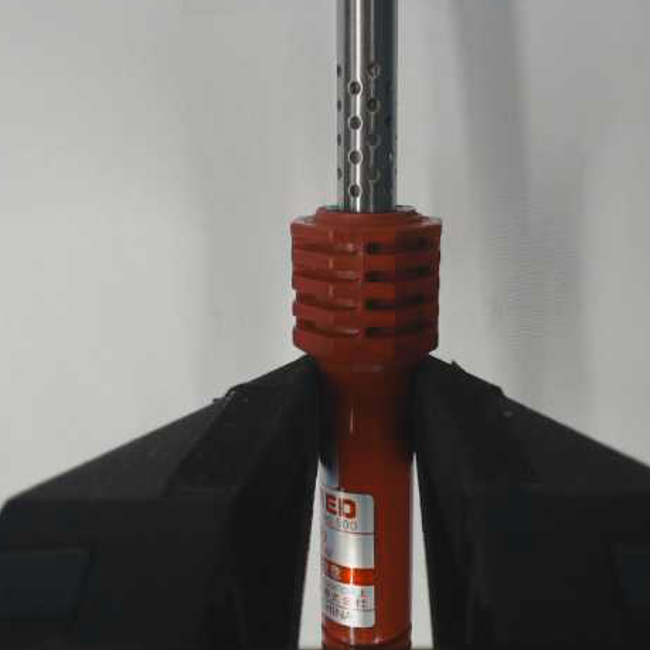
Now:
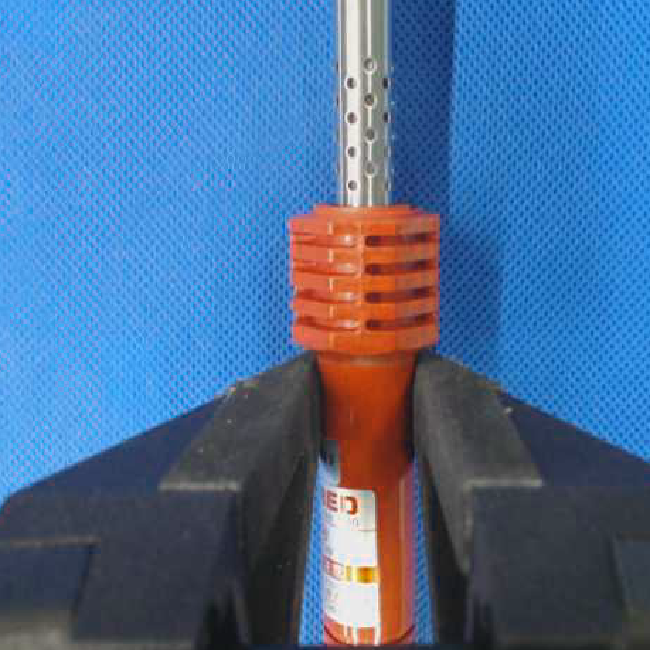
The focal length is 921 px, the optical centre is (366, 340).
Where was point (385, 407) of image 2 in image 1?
moved
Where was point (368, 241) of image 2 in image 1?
moved
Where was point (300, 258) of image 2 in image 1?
moved
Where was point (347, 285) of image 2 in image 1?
moved
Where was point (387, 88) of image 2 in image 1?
moved
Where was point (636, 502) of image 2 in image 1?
on the gripper
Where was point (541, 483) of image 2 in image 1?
on the gripper
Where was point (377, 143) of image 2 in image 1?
moved
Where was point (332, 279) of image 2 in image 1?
moved
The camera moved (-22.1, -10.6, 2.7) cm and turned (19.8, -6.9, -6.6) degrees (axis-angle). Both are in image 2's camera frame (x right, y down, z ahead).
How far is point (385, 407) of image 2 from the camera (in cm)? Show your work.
Match in image 1: it moved, so can't triangulate
Estimated depth ≈ 15.0 cm
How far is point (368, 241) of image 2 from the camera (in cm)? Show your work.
Match in image 1: it moved, so can't triangulate
Estimated depth ≈ 14.4 cm
